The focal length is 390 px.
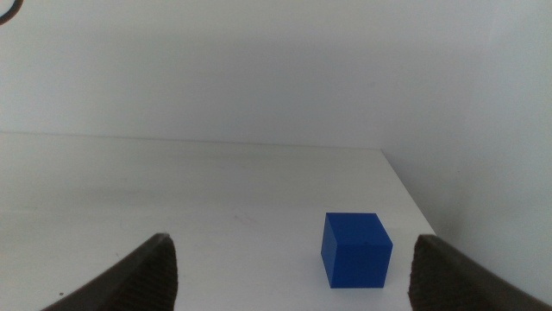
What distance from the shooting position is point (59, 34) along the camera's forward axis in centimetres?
58.3

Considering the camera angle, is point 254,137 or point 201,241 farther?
point 254,137

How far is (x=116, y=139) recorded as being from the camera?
2.110 feet

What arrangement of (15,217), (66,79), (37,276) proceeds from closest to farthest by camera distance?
(37,276)
(15,217)
(66,79)

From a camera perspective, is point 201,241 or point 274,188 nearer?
point 201,241

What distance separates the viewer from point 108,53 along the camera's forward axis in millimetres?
595

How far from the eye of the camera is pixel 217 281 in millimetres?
359

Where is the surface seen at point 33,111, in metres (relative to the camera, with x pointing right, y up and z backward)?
(-0.384, 0.074, -0.634)

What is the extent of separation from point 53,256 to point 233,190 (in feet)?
0.712

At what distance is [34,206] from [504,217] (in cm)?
59.5

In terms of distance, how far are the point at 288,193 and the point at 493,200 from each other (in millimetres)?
297

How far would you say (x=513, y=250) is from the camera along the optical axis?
507mm

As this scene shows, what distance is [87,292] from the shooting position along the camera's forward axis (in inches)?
3.22

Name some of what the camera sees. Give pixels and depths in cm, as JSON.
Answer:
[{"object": "blue cube", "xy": [355, 249], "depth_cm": 33.4}]

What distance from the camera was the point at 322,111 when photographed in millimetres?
635

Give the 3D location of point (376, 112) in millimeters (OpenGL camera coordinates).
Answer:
(173, 73, -636)

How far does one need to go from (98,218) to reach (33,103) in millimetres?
309

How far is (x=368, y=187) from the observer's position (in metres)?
0.541
